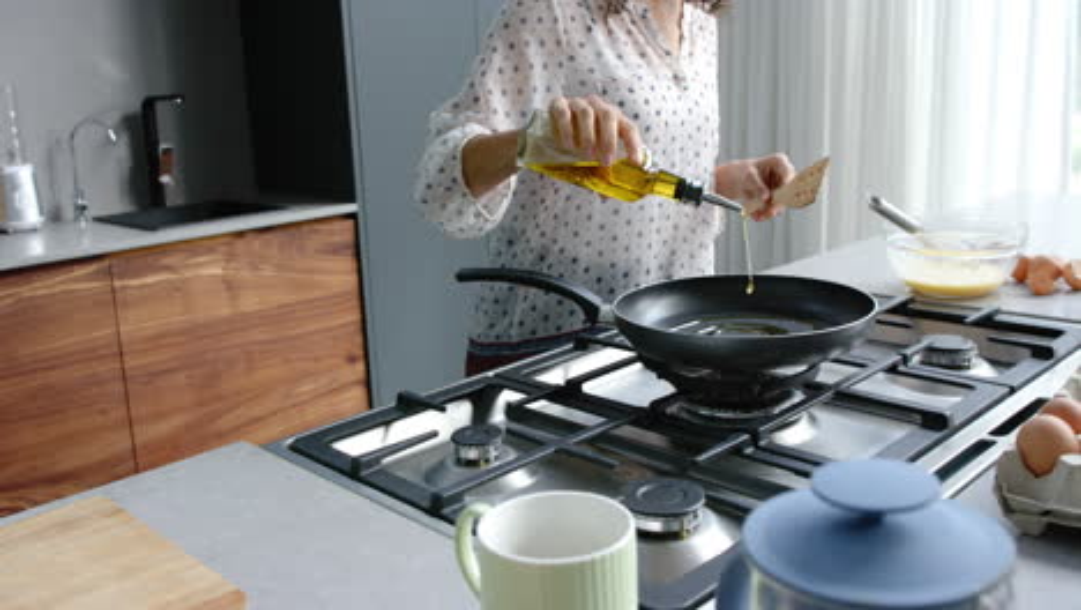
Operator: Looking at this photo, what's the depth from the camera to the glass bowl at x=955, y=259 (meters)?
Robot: 2.191 meters
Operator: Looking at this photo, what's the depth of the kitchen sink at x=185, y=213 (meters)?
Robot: 3.683 meters
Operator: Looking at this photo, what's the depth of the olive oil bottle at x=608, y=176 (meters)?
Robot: 1.961 meters
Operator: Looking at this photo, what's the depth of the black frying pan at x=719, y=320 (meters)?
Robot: 1.955 meters
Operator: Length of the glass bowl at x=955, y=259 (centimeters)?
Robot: 17.7 centimeters
